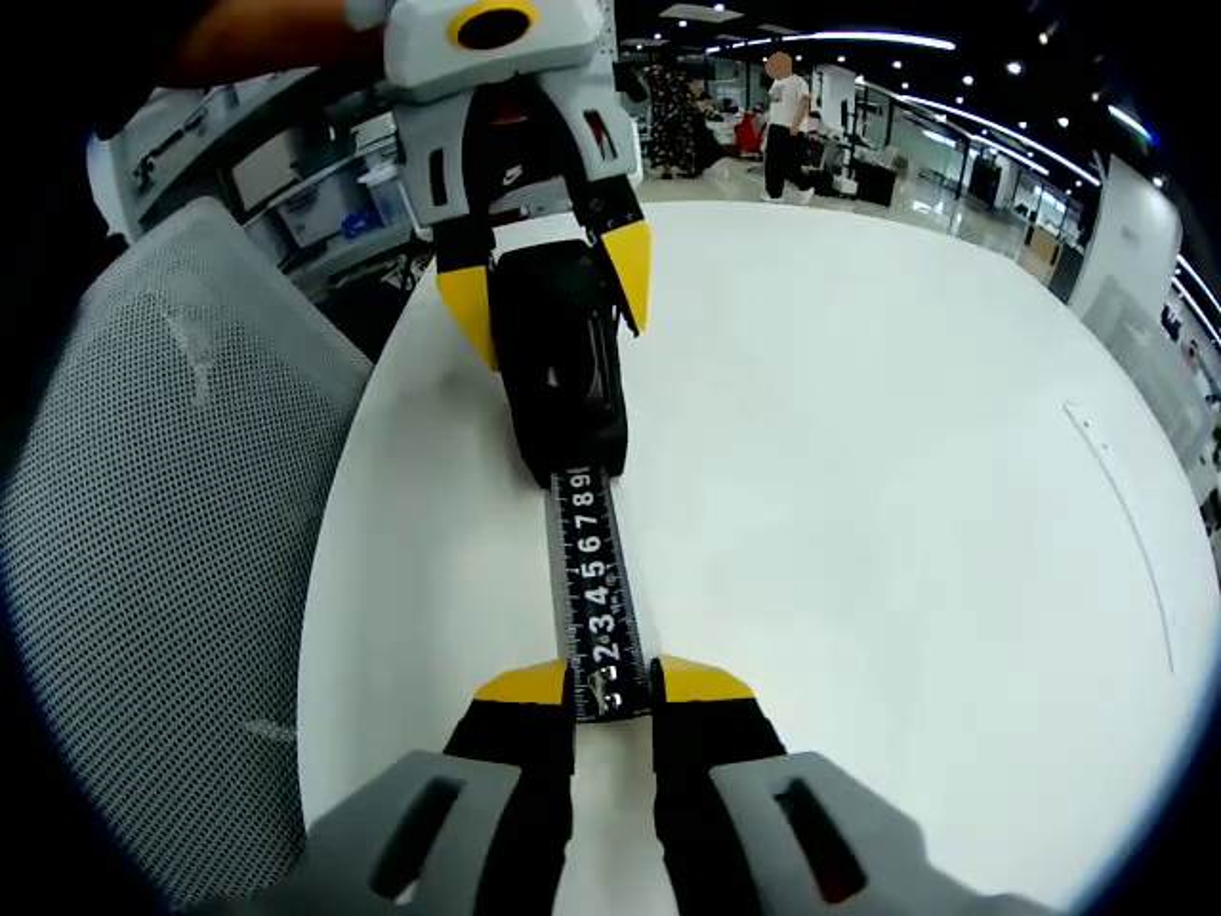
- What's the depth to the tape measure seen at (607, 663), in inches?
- approximately 4.4 inches
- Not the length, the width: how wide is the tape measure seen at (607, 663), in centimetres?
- approximately 2.2 centimetres
